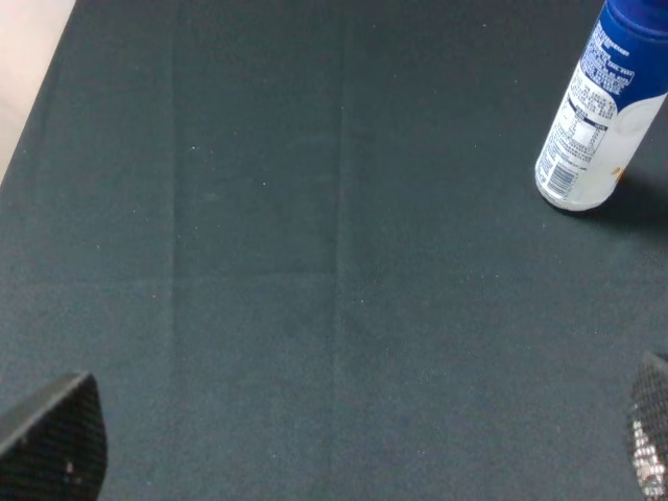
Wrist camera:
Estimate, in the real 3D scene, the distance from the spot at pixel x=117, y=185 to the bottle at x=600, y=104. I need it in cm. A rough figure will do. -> 31 centimeters
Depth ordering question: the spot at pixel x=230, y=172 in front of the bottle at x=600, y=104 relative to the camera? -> no
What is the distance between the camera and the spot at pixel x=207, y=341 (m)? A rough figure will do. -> 0.38 meters
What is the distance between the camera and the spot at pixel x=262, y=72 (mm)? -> 485 millimeters
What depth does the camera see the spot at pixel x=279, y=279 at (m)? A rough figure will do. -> 0.40 meters
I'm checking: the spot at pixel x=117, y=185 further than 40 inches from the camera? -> no
